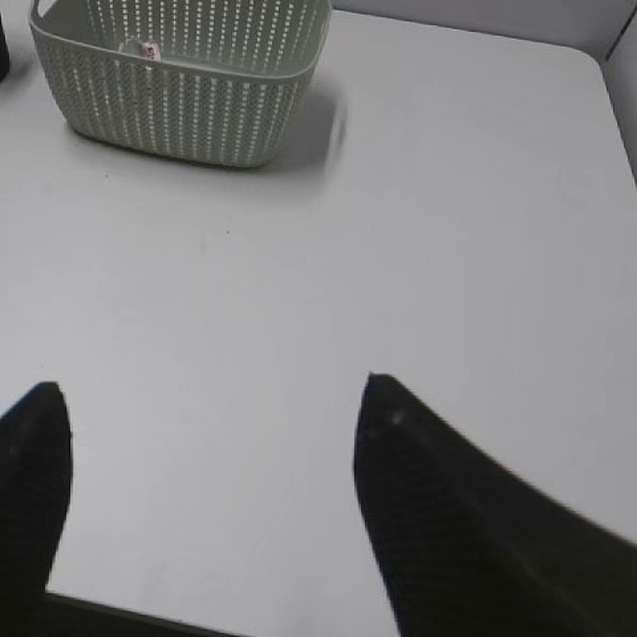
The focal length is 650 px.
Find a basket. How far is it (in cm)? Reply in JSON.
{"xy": [219, 96], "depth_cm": 44.4}
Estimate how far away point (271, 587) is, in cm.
32.5
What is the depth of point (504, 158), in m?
0.535
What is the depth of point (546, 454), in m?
0.378
